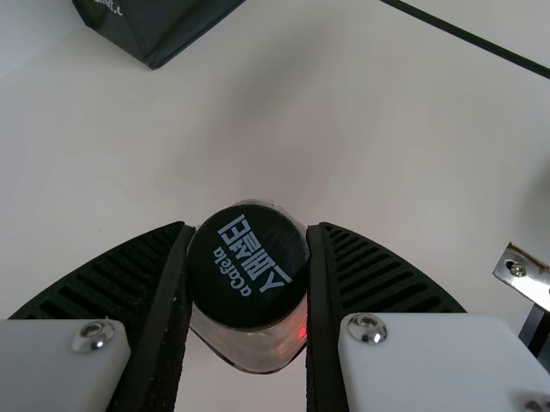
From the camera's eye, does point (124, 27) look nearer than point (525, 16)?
Yes

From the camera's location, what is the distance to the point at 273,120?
14.62 inches

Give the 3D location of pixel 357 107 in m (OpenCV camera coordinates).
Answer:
(0.094, -0.105, 0.378)

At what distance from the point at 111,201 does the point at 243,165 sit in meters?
0.14

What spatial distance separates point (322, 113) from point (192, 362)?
0.28 metres

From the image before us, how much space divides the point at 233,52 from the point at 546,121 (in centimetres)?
36.8

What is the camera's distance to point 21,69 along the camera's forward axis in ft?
1.33

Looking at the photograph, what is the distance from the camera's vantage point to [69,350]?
6.4cm

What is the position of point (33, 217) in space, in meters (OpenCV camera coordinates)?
(-0.237, 0.017, 0.326)

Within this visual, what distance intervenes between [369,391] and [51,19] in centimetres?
51.7

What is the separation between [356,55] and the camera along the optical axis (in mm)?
410

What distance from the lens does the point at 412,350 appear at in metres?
0.06

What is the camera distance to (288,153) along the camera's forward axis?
35.4 cm

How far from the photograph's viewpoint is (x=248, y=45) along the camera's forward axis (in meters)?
0.42

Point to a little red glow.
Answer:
(302, 330)

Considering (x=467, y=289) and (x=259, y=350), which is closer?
(x=259, y=350)

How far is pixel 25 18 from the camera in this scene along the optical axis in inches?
15.15

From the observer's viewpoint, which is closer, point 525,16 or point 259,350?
point 259,350
